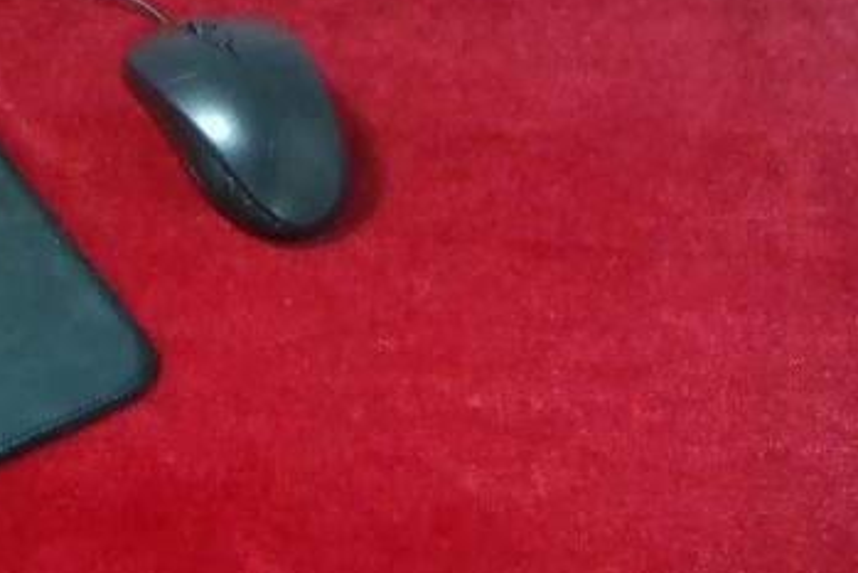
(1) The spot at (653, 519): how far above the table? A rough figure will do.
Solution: 0 in
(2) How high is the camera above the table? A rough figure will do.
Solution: 14 in
